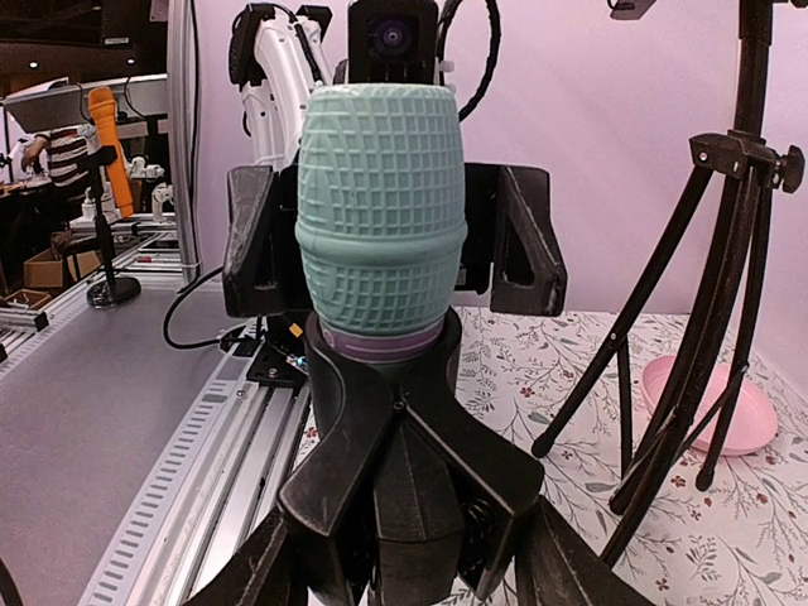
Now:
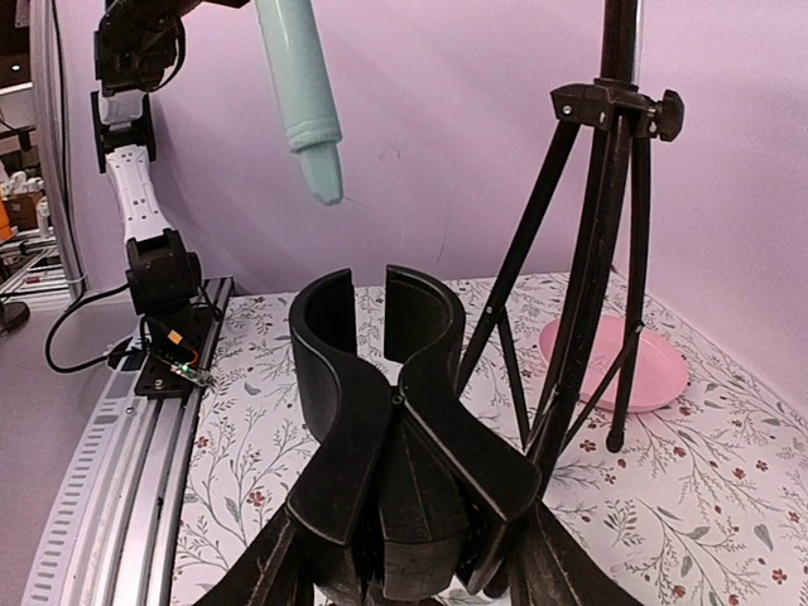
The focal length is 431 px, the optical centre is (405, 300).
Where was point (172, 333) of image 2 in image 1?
[293, 326]
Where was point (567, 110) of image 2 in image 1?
[703, 157]
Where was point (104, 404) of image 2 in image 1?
[213, 384]
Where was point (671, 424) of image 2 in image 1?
[756, 471]
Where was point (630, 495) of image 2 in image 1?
[712, 533]
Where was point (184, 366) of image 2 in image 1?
[300, 359]
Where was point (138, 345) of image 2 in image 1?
[252, 334]
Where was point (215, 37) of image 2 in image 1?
hidden
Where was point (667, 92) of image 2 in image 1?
[791, 148]
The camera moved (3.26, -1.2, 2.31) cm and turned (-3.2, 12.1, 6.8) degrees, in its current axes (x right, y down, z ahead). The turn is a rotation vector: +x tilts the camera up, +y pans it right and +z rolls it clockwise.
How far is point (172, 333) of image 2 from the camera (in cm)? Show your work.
Match in image 1: (293, 326)
Lens distortion: too large to triangulate
Estimated depth ≈ 42.4 cm
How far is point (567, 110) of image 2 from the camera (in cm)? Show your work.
Match in image 1: (703, 157)
Lens distortion: too large to triangulate
Estimated depth ≈ 21.4 cm
